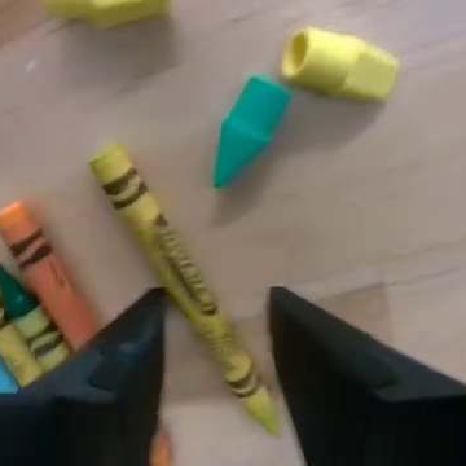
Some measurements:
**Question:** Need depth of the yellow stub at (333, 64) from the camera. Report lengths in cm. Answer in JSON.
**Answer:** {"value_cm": 8.2}

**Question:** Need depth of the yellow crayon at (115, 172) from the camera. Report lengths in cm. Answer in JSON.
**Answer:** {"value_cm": 9.4}

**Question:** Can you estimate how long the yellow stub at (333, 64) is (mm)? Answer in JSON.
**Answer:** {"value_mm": 24}

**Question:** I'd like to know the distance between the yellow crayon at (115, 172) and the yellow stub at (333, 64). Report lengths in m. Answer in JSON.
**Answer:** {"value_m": 0.050}

